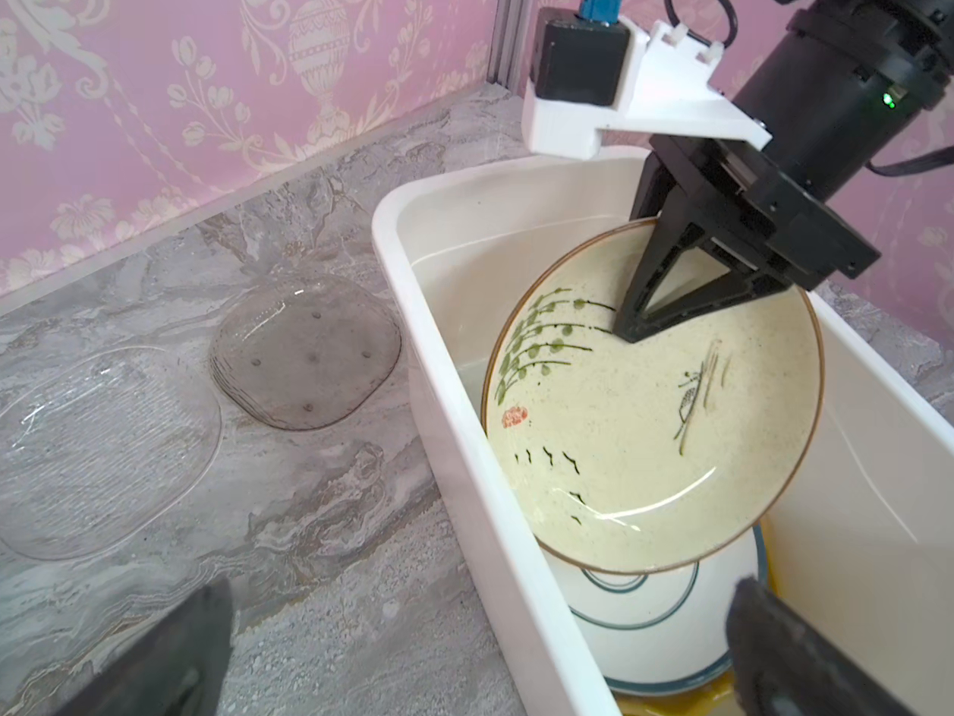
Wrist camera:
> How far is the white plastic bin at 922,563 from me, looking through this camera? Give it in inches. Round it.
10
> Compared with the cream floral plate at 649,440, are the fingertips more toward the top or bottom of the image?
bottom
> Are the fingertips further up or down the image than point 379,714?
up
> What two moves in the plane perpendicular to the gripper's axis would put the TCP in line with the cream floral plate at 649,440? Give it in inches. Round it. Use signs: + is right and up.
(4, -4)
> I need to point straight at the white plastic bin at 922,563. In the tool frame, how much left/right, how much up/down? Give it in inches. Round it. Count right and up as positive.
(9, -5)
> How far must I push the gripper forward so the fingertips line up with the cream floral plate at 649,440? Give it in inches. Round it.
6
